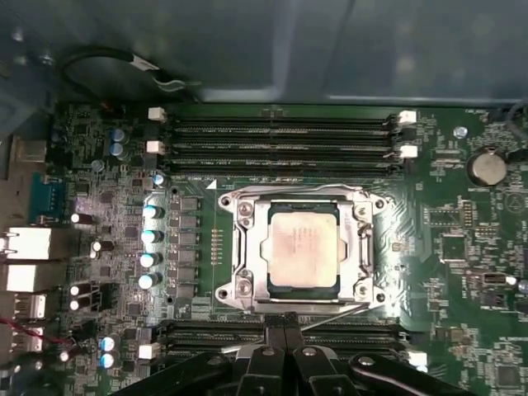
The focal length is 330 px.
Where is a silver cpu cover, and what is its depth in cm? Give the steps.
Pixel: (248, 248)
Endpoints: (233, 246), (373, 249)
Size in the image = √((373 - 233)² + (249 - 246)²) = 140 px
Real size ≈ 8.3 cm
Depth = focal length · real size / size in the image = 330 · 8.3 / 140 = 19.6 cm
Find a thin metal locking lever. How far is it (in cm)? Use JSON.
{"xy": [338, 313], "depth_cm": 19.2}
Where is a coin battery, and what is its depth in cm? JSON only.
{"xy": [487, 167], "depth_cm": 19.7}
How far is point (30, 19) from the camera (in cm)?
13.2
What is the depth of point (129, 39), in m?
0.148
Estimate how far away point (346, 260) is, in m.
0.190
